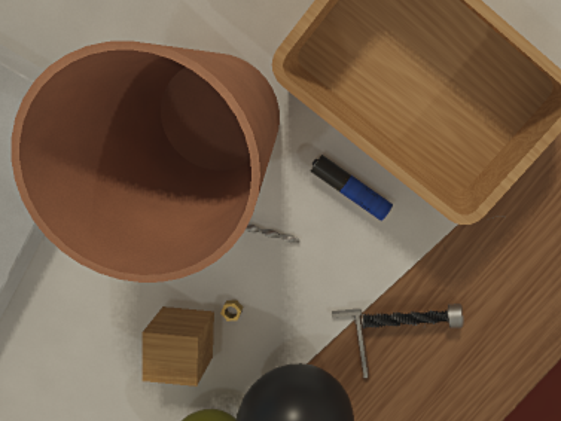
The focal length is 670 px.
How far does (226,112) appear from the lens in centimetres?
33.7

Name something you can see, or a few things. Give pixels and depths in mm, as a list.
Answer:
- hex key [359, 335]: 363 mm
- nut [228, 314]: 374 mm
- cube [177, 345]: 356 mm
- bolt [420, 317]: 347 mm
- tray [424, 76]: 313 mm
- battery [351, 188]: 330 mm

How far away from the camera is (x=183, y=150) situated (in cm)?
34.8

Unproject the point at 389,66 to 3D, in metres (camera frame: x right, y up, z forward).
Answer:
(0.052, 0.070, 0.315)

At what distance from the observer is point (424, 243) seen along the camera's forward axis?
34.3 centimetres

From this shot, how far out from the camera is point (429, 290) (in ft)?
1.16

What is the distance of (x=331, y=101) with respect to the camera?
30.4 cm

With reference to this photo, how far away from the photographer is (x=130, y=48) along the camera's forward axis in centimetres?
23.4

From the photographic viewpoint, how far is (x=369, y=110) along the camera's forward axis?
324 millimetres

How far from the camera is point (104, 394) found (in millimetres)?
407
